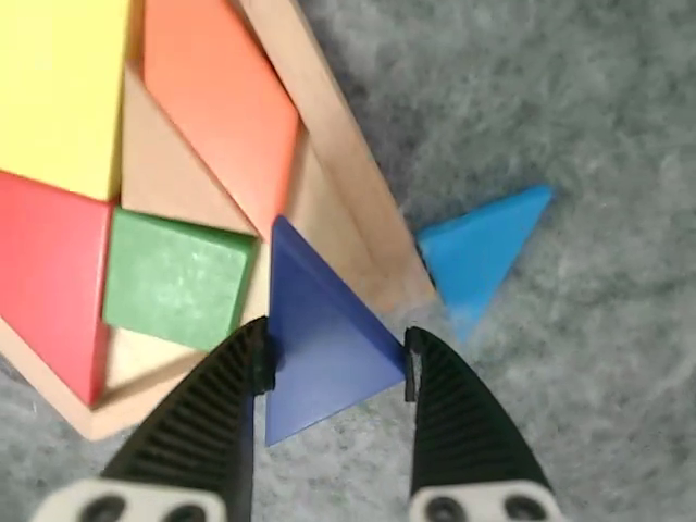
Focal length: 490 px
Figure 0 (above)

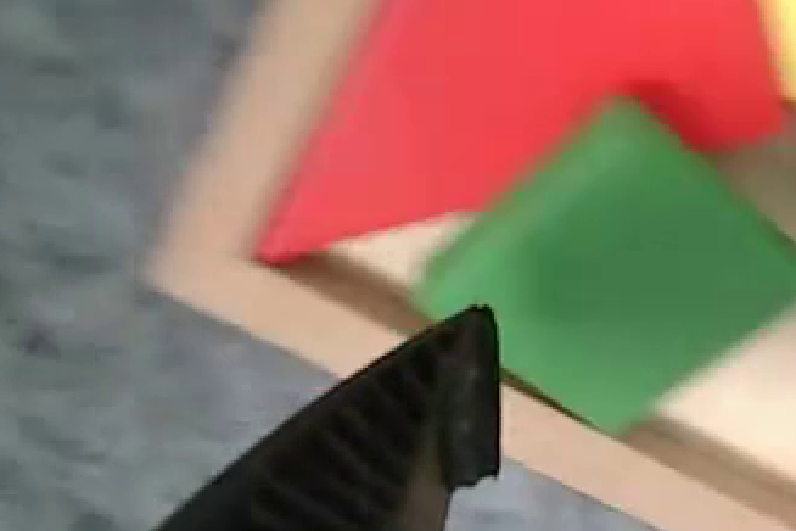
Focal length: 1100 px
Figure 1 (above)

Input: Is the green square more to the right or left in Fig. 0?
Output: Left
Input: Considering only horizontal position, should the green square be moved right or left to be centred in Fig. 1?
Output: Left
